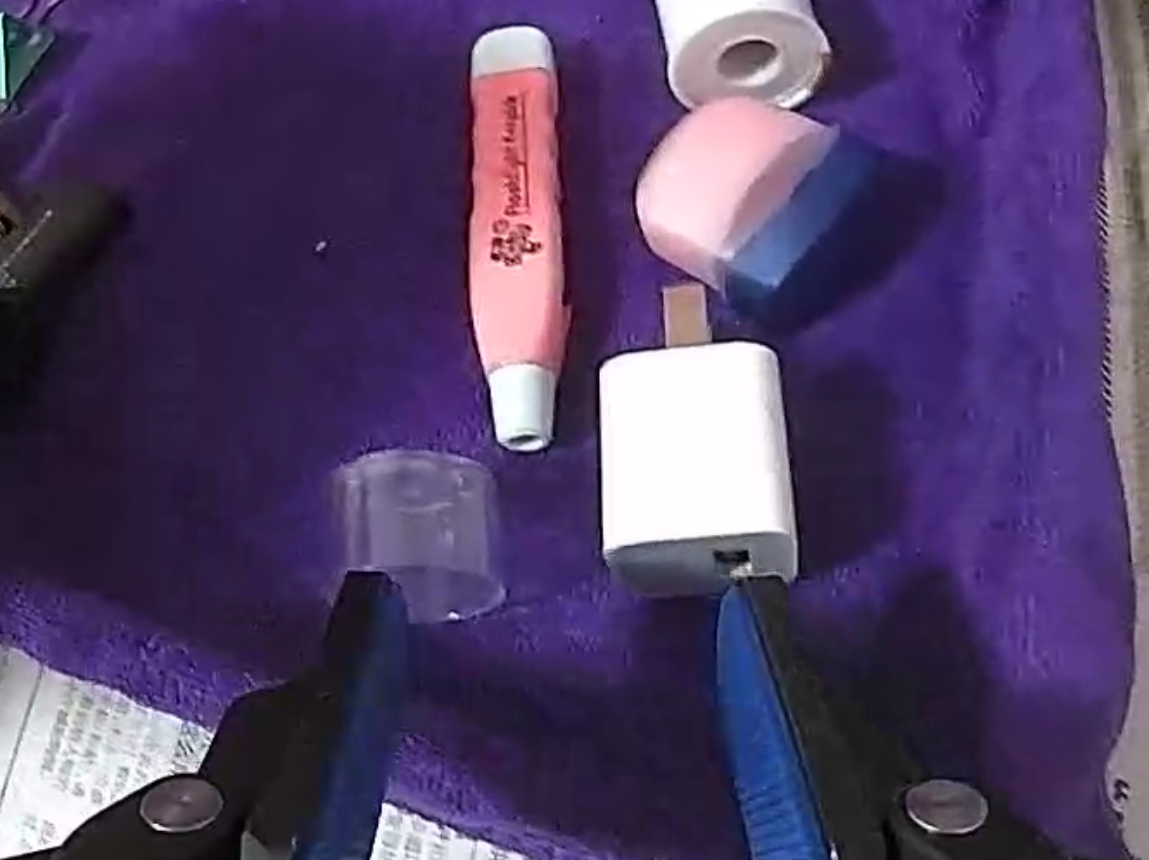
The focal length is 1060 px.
**Question:** The white charger at pixel (690, 417) and the pink tube at pixel (517, 285): which one is nearer to the camera? Answer in JSON.
**Answer:** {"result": "white charger"}

**Question:** The white roll at pixel (736, 28) is how far from the camera? Measure in centimeters. Answer in JSON.
**Answer:** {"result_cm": 17.9}

**Question:** Give an estimate of the overall length of the white charger at pixel (690, 417). Measure in centimeters. Answer in JSON.
**Answer:** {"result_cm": 4.7}

**Question:** how wide the white charger at pixel (690, 417) is? Measure in centimeters. Answer in JSON.
**Answer:** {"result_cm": 2.5}

